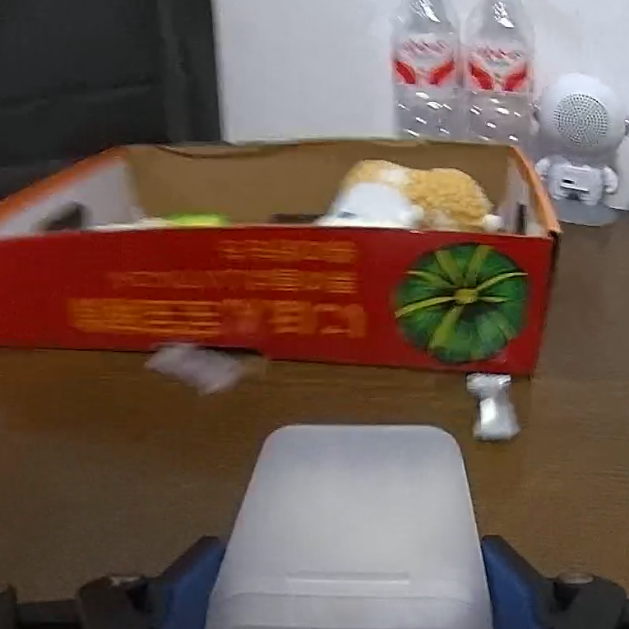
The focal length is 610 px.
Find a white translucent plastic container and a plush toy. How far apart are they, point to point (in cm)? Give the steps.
White translucent plastic container: at (351, 552), depth ≈ 10.9 cm
Plush toy: at (417, 195), depth ≈ 38.3 cm
Offset across the image ≈ 16.7 cm
Depth offset = 38.3 - 10.9 = 27.4 cm
Total distance = √(offset across the image² + depth offset²) = √(16.7² + 27.4²) = 32.1 cm
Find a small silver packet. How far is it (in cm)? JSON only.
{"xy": [492, 409], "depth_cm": 24.9}
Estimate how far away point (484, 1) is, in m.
0.434
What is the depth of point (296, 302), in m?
0.270
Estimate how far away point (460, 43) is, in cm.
45.0
